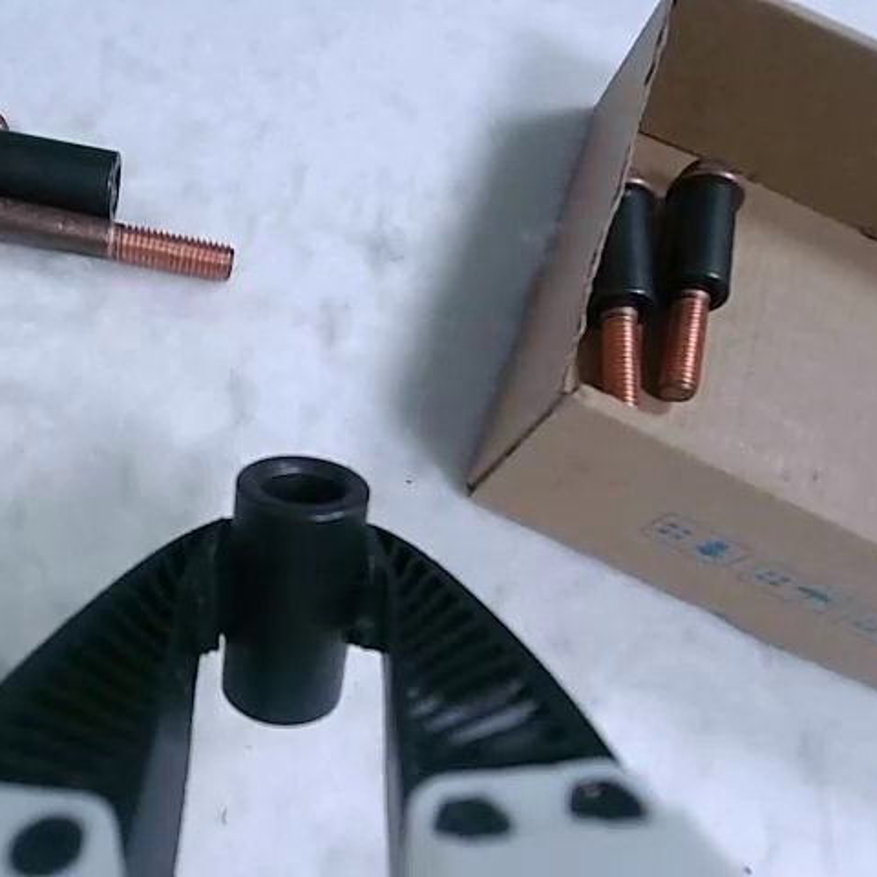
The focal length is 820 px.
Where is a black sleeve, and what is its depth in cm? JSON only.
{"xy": [300, 612], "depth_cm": 11.9}
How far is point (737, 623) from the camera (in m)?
0.182
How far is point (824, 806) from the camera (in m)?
0.171
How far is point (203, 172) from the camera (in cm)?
22.3
